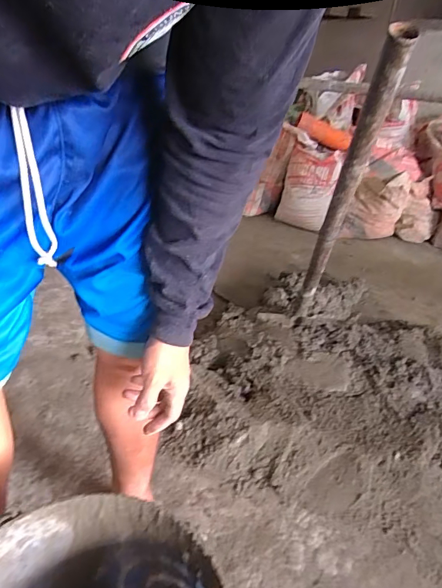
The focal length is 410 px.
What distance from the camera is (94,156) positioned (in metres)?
0.443

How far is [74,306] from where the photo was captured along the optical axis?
137.7cm

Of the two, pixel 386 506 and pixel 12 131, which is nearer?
pixel 12 131

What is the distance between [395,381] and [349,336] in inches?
7.52

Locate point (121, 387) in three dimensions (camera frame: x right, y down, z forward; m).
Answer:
(-0.143, 0.135, 0.592)

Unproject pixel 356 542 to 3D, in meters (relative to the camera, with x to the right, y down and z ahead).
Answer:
(0.257, 0.472, 0.779)

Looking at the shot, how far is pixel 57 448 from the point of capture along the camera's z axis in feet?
3.010

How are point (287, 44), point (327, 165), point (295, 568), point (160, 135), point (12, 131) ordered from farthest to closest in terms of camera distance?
point (327, 165), point (295, 568), point (160, 135), point (12, 131), point (287, 44)

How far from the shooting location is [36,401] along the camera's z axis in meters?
1.024

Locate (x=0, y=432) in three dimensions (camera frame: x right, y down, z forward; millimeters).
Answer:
(-300, 188, 559)

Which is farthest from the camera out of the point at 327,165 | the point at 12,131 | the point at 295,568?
the point at 327,165

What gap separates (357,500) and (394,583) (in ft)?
0.478

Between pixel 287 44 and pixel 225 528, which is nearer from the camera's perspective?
pixel 287 44

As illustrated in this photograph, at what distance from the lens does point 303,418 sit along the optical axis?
940mm

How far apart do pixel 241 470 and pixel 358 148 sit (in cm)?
67.2

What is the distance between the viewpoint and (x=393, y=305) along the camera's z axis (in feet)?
5.268

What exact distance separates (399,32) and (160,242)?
1.181 feet

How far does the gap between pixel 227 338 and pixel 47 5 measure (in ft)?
3.383

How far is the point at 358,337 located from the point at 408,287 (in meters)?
0.694

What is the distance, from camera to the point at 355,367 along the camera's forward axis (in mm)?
1104

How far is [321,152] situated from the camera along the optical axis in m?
2.260

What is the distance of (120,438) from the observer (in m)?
0.638
